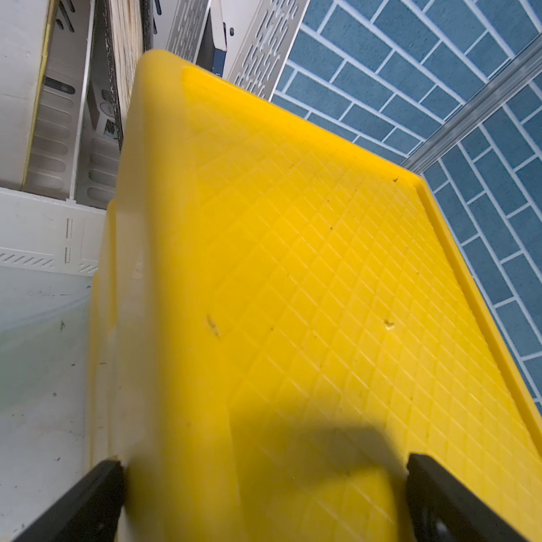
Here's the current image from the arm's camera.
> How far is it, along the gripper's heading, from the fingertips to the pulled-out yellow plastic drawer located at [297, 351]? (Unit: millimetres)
14 millimetres
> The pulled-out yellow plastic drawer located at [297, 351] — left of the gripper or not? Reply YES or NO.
NO
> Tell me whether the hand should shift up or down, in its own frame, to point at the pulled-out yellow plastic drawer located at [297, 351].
up
